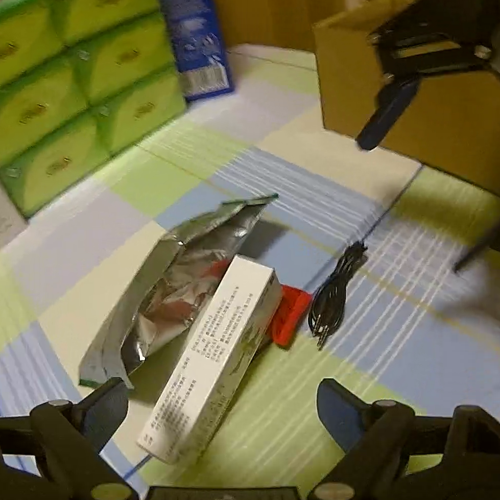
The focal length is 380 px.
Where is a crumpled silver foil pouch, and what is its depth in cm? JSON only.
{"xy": [174, 279], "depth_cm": 25.3}
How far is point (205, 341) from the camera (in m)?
0.209
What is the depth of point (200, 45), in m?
0.441
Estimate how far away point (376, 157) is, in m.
0.357
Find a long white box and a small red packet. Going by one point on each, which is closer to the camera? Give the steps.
Long white box: pixel (215, 355), depth: about 20.5 cm
Small red packet: pixel (290, 314), depth: about 25.5 cm
Depths: 20.5 < 25.5
Closer to the camera: long white box
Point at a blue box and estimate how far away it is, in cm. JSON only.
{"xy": [194, 33], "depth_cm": 42.8}
